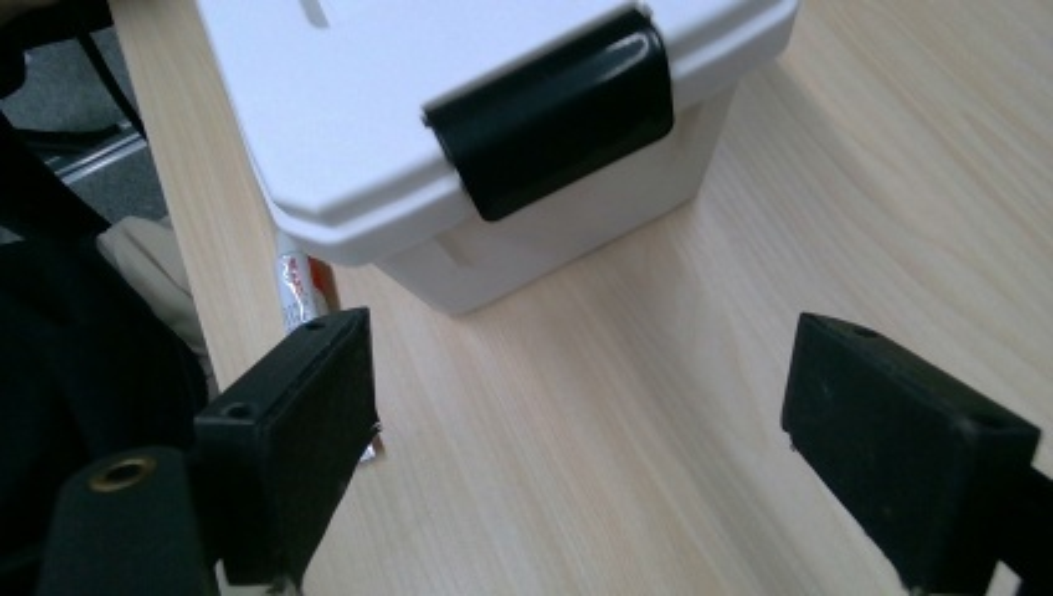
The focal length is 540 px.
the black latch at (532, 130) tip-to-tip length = 6.5 cm.
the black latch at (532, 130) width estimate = 3.5 cm.
